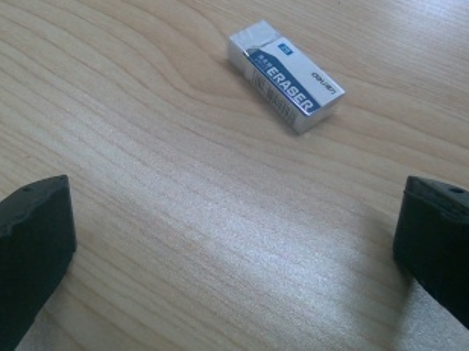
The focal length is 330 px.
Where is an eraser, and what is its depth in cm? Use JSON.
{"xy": [289, 79], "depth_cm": 11.1}
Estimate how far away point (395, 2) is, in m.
0.144
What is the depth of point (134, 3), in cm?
14.4
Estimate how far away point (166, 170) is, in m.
0.108
